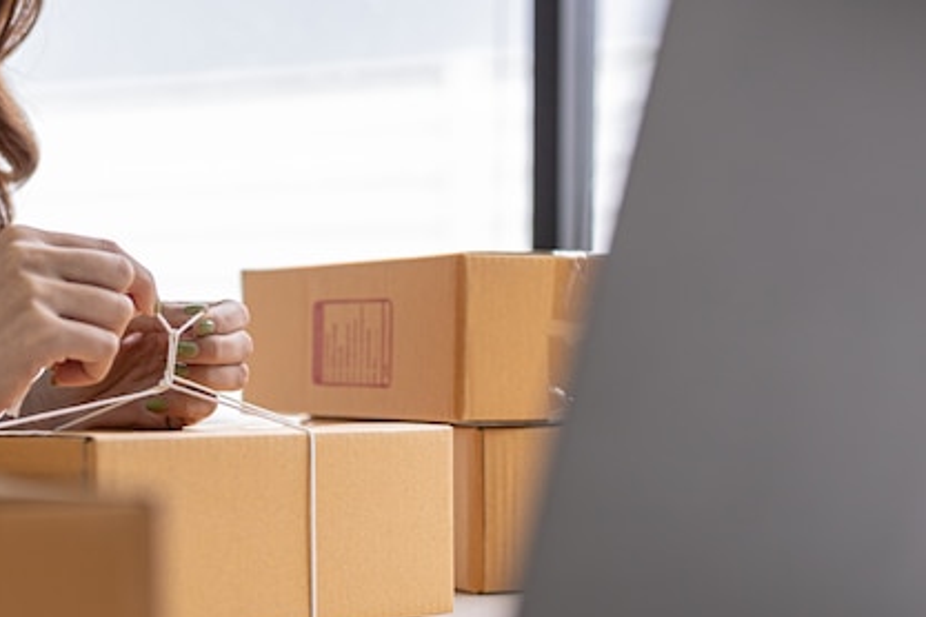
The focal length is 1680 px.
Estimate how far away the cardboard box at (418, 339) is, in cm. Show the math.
Edges: (252, 339), (574, 339)
Actual size ~ 22.2 cm
Apparent size = 574 - 252 = 322 px
Depth = focal length * actual size / apparent size = 1680 * 22.2 / 322 = 115.8 cm
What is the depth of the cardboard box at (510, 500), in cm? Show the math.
Edges: (501, 425), (501, 593)
Actual size ~ 11.5 cm
Apparent size = 593 - 425 = 168 px
Depth = focal length * actual size / apparent size = 1680 * 11.5 / 168 = 115.0 cm
